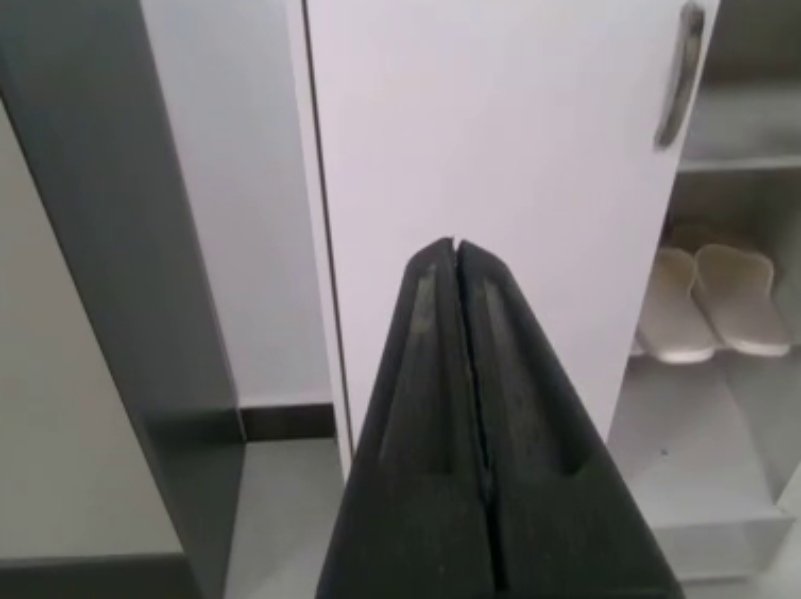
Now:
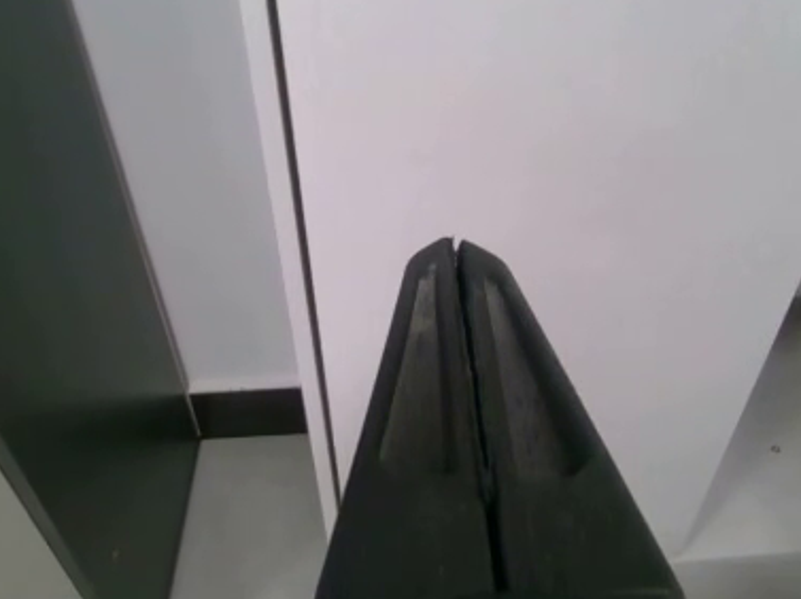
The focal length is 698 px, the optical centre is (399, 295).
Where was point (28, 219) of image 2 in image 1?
[160, 303]
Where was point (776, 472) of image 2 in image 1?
[661, 470]
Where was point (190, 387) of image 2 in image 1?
[239, 402]
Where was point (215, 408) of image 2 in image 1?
[257, 419]
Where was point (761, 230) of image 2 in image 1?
[600, 328]
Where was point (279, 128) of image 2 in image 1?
[330, 282]
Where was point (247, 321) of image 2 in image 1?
[285, 356]
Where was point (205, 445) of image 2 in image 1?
[249, 446]
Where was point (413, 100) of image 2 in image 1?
[400, 269]
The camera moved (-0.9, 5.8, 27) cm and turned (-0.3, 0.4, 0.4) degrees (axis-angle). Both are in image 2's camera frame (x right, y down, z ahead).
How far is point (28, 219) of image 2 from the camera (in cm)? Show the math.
Match in image 1: (160, 303)
Lens distortion: small
With the camera's turn undone = (160, 303) rotated by (0.3, -0.4, -0.4) degrees = (155, 301)
Disparity in x = 155 - 28 = 127 px
Pixels from centre = 155 - 399 = -244 px
Depth = (focal length * move right - pixels from centre * move ahead) / disparity = (698 * (-0.9) - (-244) * 27) / 127 = (-628.2 - (-6588)) / 127 = 5959.8 / 127 = 46.9 cm
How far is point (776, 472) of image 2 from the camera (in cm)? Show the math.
Match in image 1: (661, 470)
Lens distortion: small
With the camera's turn undone = (661, 470) rotated by (0.3, -0.4, -0.4) degrees = (656, 464)
Disparity in x = 656 - 776 = -120 px
Pixels from centre = 656 - 399 = 257 px
Depth = (focal length * move right - pixels from centre * move ahead) / disparity = (698 * (-0.9) - 257 * 27) / (-120) = (-628.2 - 6939) / (-120) = -7567.2 / (-120) = 63.1 cm
